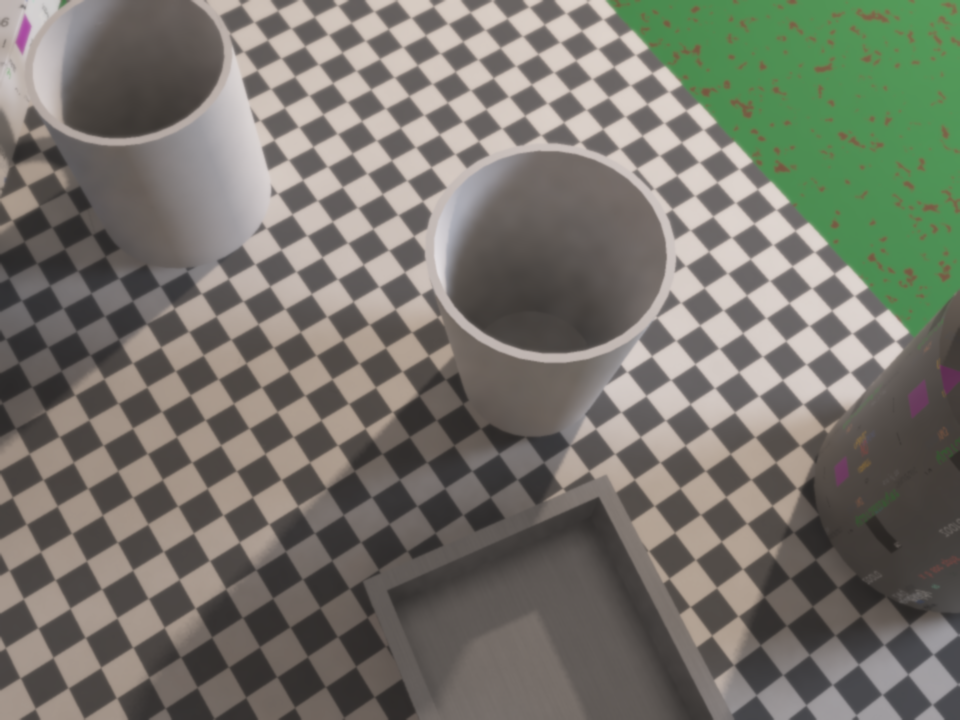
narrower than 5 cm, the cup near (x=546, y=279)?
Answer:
no
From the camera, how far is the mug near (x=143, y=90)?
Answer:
46.1 cm
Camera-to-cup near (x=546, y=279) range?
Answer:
43.2 cm
